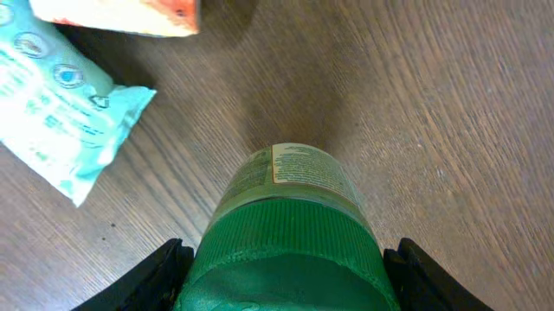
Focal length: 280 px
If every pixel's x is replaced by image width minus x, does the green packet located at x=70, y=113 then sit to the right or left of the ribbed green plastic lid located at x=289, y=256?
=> Right
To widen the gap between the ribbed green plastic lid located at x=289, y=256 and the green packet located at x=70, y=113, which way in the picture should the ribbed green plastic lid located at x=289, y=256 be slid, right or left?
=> Right
